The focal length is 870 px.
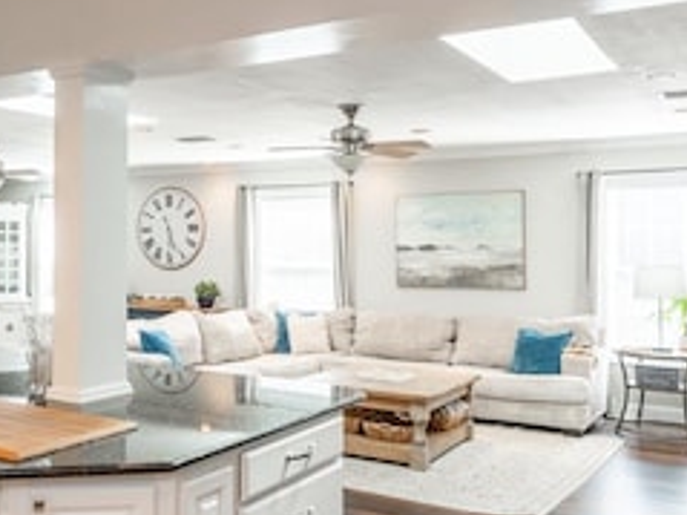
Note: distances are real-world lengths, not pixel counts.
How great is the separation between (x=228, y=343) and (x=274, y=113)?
2585mm

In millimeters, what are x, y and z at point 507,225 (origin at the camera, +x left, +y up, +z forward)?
(-1391, 281, 8392)

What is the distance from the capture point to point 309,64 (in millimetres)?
4519

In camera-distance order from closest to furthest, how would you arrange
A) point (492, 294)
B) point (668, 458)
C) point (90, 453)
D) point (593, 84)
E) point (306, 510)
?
point (90, 453) → point (306, 510) → point (593, 84) → point (668, 458) → point (492, 294)

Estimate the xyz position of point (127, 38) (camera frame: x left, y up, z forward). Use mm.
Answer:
(692, 702, 2722)

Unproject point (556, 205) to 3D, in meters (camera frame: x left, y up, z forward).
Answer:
(-1.76, 0.45, 8.23)

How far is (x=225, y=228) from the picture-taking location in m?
9.41

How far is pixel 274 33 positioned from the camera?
2.51 metres

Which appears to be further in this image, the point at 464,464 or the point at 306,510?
the point at 464,464

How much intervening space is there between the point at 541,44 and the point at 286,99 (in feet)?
5.65

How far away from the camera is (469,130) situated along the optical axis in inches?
282

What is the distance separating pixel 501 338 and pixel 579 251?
1.01 metres

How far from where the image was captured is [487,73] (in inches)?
193

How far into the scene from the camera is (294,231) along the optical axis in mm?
9272

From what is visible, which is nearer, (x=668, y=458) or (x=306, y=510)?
(x=306, y=510)

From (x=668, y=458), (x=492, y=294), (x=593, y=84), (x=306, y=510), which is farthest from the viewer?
(x=492, y=294)

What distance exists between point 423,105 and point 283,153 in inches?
113

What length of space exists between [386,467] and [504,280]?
3.02 m

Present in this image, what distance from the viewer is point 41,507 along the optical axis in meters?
2.08

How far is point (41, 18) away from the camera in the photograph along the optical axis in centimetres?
287

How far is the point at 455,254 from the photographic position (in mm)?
8549

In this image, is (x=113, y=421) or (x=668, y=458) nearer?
(x=113, y=421)

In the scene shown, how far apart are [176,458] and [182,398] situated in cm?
91
